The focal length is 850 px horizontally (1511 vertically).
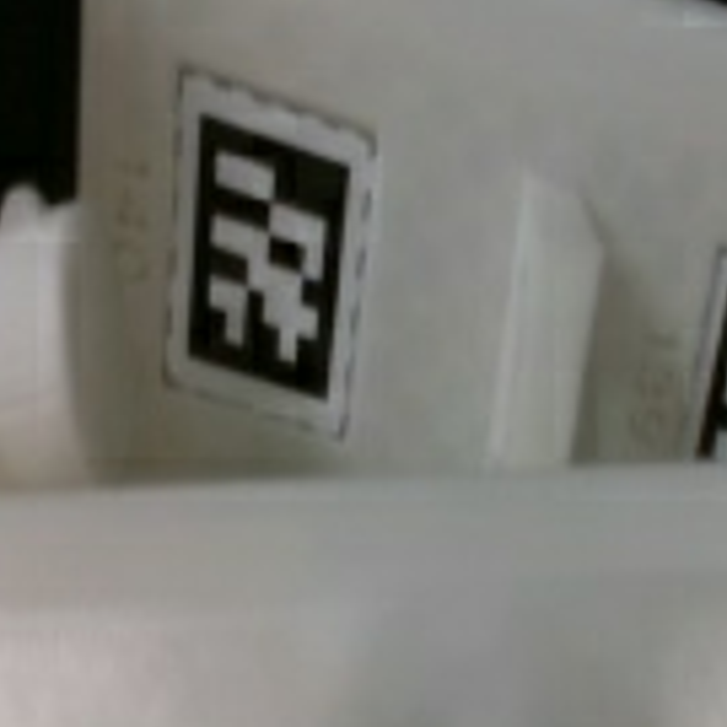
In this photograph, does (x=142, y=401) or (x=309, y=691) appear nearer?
(x=309, y=691)

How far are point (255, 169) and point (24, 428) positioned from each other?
0.116ft

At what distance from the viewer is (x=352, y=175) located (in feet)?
0.380

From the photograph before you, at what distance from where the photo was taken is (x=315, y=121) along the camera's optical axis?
4.52 inches

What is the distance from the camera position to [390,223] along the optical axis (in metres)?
0.117

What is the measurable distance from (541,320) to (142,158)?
0.178 feet

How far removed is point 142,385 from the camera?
12.3cm

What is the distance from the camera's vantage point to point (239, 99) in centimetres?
11.5

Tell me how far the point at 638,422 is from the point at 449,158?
0.115 ft

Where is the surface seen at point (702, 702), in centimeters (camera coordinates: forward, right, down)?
(7.0, 2.9, 1.6)

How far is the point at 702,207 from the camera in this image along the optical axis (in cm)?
11.4

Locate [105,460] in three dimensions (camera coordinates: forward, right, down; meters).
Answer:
(0.101, -0.030, 0.006)

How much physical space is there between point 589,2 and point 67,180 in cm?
7.6

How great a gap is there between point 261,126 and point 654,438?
0.199ft

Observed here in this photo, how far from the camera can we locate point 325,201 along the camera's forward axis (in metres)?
0.117

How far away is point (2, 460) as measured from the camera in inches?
3.82

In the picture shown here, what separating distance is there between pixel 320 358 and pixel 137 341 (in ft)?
0.083

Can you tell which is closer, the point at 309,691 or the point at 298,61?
the point at 309,691

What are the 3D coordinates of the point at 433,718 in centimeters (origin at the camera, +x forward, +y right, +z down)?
(7.2, 0.6, 1.7)

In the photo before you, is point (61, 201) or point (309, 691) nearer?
point (309, 691)

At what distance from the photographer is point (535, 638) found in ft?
0.229
